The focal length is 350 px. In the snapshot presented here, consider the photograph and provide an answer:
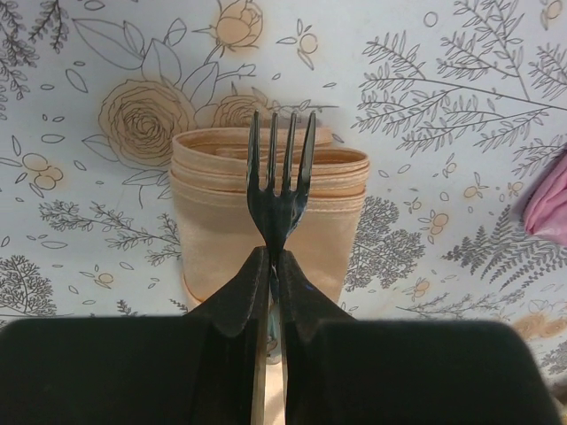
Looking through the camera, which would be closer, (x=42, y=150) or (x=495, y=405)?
(x=495, y=405)

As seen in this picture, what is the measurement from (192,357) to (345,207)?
123mm

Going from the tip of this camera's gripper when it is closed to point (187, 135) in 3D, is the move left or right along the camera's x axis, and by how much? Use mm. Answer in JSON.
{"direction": "left", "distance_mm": 37}

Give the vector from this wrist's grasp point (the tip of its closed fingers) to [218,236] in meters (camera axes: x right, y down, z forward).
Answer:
(-0.026, -0.008, 0.014)

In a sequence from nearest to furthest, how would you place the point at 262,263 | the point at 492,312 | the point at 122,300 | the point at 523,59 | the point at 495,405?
the point at 495,405, the point at 262,263, the point at 523,59, the point at 122,300, the point at 492,312

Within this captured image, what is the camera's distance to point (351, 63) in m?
0.153

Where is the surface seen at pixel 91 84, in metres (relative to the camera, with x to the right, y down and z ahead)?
(-0.074, -0.052, 0.137)

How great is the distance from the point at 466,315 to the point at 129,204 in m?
0.276

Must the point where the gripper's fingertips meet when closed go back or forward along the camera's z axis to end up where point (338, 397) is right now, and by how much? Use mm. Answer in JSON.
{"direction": "back", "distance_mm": 109}

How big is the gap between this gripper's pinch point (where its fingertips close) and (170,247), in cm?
6.9

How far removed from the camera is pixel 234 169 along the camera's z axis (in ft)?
0.471

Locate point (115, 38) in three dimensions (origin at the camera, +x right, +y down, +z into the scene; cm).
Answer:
(-6.1, -6.7, 13.0)

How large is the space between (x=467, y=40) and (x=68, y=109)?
17.7cm

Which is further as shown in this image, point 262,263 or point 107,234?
point 107,234

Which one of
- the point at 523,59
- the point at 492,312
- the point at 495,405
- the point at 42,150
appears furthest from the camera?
the point at 492,312

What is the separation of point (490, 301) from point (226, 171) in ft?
0.850

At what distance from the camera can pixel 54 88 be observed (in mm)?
135

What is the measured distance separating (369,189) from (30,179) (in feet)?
0.547

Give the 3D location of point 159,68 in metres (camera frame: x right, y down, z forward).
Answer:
(-0.047, -0.059, 0.139)

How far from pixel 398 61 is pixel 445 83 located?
3.0 centimetres

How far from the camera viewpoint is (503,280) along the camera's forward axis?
27.2 cm

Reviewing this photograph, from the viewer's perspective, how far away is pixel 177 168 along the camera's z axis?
5.76 inches

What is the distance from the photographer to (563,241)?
249mm

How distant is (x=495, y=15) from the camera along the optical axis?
0.506 feet

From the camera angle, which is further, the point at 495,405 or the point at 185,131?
the point at 185,131

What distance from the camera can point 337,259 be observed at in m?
0.176

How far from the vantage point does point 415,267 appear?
240mm
